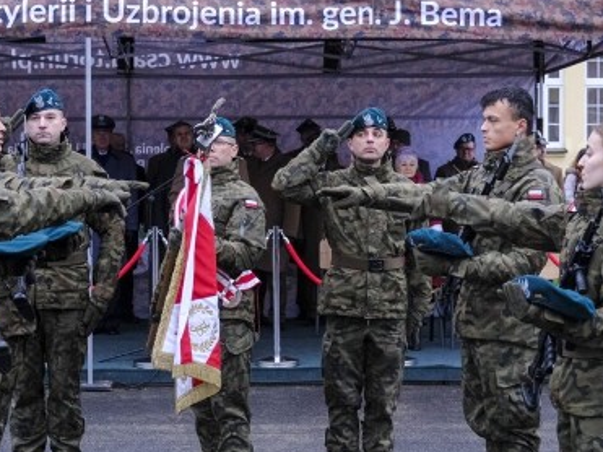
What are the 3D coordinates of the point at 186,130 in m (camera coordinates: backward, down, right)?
(-14.32, -1.00, -1.22)

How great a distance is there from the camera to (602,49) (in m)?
12.5

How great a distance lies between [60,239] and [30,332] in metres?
1.47

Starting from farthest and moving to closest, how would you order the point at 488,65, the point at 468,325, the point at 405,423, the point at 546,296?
the point at 488,65, the point at 405,423, the point at 468,325, the point at 546,296

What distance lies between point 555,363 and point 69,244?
203 centimetres

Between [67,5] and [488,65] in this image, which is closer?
[67,5]

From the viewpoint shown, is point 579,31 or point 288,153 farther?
point 288,153

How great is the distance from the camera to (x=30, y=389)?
7.19m

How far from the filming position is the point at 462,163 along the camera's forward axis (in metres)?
14.4

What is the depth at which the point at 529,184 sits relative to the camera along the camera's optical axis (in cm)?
632

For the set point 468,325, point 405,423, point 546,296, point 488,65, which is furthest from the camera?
point 488,65

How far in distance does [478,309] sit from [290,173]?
134 centimetres

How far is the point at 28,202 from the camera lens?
16.2 feet

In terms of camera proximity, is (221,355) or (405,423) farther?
(405,423)

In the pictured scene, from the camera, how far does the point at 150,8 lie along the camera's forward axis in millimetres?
10926

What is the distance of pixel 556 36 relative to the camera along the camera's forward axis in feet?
37.3

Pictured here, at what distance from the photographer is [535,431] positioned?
21.2ft

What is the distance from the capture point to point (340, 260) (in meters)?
7.50

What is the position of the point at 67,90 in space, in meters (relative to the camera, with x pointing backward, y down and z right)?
(-15.17, -1.52, -2.63)

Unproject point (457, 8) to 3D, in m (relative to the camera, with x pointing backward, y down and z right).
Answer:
(-11.15, -1.77, 1.27)

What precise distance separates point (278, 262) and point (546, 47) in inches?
142

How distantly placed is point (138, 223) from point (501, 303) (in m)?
8.51

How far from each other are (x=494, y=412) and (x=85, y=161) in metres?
2.79
